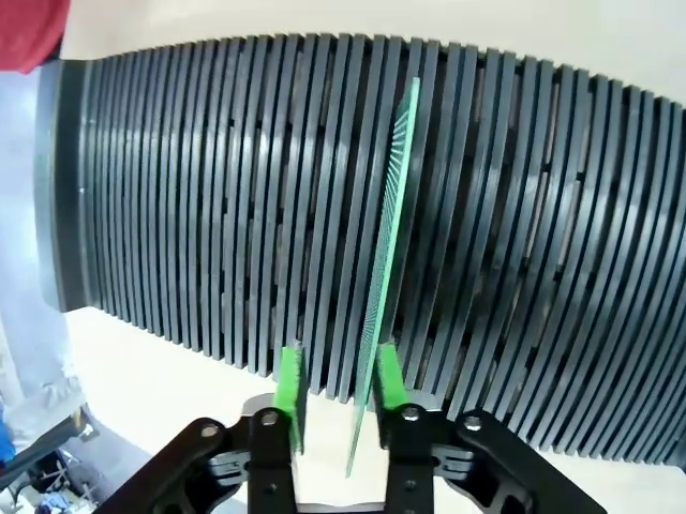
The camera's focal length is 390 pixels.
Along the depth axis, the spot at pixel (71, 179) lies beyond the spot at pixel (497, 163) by 69 mm.
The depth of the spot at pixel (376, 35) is 146 mm.
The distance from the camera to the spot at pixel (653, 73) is 123 mm.
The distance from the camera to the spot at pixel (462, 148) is 145 mm.
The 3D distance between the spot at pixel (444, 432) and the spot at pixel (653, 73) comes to 181 mm.
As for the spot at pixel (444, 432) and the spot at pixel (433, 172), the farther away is the spot at pixel (433, 172).
